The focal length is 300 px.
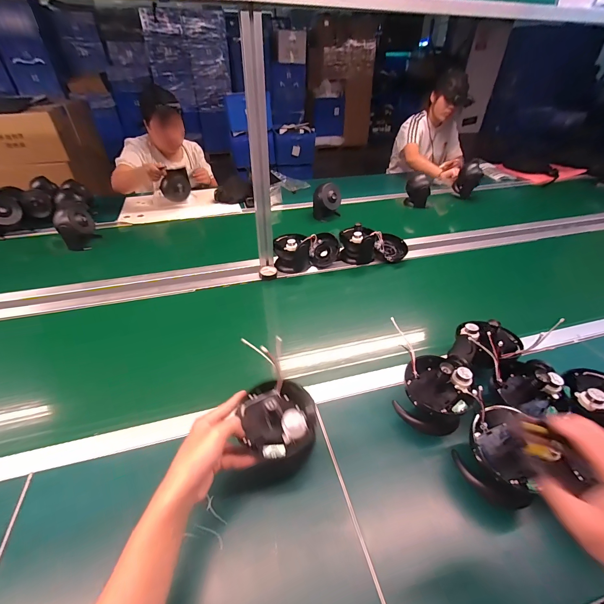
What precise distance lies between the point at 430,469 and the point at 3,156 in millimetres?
2737

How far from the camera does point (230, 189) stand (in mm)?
1317

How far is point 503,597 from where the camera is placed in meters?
0.37

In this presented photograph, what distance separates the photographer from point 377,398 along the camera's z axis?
0.57 m

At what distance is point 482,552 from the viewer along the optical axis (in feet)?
1.32

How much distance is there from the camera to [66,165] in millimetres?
1997

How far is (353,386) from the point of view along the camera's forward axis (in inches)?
25.63

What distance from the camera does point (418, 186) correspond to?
4.168 ft

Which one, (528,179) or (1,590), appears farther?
(528,179)

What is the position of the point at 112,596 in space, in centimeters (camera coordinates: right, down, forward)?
(-17.7, 27.5, 28.2)

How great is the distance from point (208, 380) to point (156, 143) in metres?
1.14

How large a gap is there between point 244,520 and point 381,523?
0.20 m

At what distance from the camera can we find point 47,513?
41.7 cm

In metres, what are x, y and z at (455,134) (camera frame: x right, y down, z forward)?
(0.849, -0.926, 1.677)

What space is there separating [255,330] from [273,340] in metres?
0.09

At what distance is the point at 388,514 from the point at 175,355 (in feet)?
2.10

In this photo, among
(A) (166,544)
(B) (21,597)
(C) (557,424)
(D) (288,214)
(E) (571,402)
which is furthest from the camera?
(D) (288,214)

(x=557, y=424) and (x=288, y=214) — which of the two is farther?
(x=288, y=214)

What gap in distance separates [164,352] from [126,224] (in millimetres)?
663

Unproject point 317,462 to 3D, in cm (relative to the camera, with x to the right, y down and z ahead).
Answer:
(2.5, 25.6, 48.4)

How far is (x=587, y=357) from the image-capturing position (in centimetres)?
66.9

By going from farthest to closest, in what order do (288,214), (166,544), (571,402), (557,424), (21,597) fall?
(288,214) → (571,402) → (21,597) → (166,544) → (557,424)

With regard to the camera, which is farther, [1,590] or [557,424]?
[1,590]
